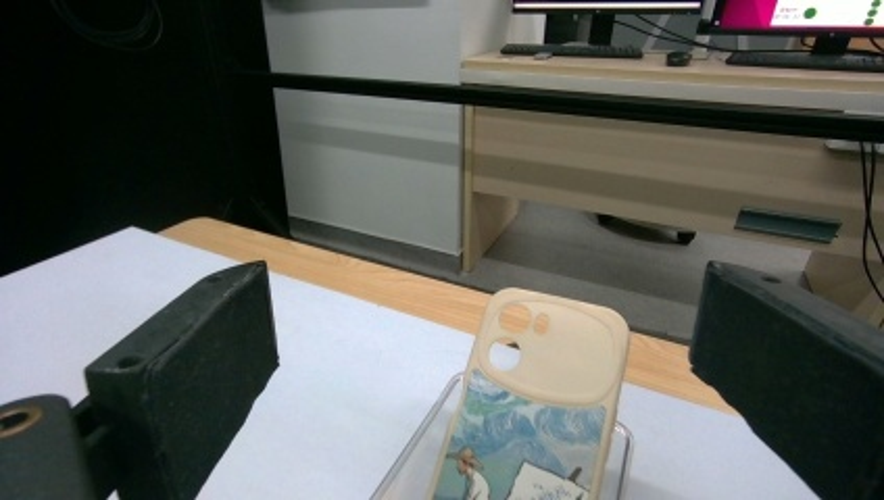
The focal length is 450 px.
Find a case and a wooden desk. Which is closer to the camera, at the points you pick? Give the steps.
Case: pixel (543, 409), depth ≈ 23.3 cm
Wooden desk: pixel (670, 157), depth ≈ 122.6 cm
Compare the depths: 23.3 < 122.6
Closer to the camera: case
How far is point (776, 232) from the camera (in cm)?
118.8
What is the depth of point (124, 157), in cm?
135.6
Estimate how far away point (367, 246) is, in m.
1.866
